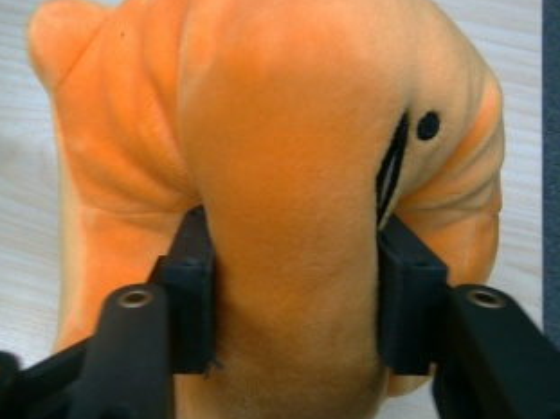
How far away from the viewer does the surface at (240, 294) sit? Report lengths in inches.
3.0 in
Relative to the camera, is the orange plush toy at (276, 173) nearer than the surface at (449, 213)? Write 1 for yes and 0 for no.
1
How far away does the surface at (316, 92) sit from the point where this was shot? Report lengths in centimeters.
6.1 cm
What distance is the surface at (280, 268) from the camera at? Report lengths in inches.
2.8 in
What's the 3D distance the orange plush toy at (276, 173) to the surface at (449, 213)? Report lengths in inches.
2.0 in
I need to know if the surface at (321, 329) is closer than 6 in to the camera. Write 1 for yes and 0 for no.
1
